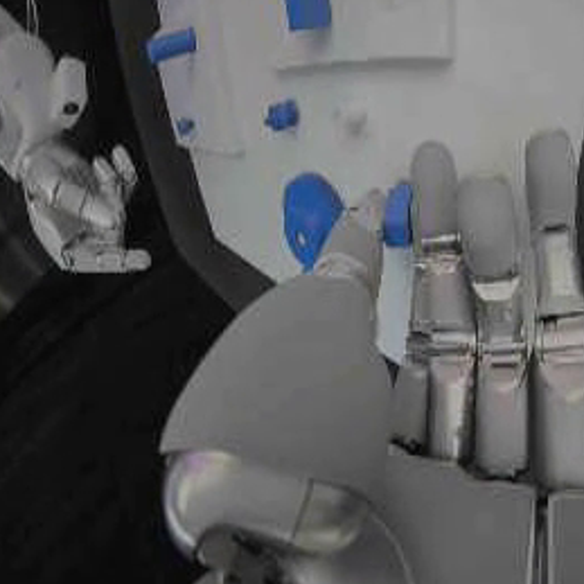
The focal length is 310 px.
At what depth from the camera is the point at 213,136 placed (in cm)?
26.3

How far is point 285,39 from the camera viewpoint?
0.498 feet

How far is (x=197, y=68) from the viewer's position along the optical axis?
0.234 meters

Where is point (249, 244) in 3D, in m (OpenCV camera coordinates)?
(-0.046, -0.040, 0.327)

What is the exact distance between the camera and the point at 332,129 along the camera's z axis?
170 millimetres

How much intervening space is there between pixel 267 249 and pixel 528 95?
0.243 metres

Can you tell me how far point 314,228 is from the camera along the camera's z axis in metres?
0.182

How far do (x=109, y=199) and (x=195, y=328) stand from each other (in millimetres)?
763

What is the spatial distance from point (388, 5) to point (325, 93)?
0.065m

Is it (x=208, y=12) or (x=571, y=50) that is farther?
(x=208, y=12)

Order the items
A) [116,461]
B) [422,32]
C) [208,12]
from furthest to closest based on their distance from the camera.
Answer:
1. [116,461]
2. [208,12]
3. [422,32]

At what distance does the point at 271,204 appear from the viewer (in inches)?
10.11

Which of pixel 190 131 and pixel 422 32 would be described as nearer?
pixel 422 32

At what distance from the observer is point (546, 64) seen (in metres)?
0.074

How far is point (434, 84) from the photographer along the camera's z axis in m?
0.113

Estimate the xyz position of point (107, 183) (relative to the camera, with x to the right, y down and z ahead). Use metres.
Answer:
(-0.179, -0.077, 0.263)

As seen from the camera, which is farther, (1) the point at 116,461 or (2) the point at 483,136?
(1) the point at 116,461

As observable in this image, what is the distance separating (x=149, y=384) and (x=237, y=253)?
2.181 ft

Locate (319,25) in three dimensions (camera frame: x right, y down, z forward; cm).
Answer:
(0.7, -9.5, 11.8)

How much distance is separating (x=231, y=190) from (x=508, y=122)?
25.6 cm

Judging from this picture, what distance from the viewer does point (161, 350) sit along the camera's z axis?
954 mm

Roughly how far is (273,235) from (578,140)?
0.235 m

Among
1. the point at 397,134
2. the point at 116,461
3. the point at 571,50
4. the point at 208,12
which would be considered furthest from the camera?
the point at 116,461
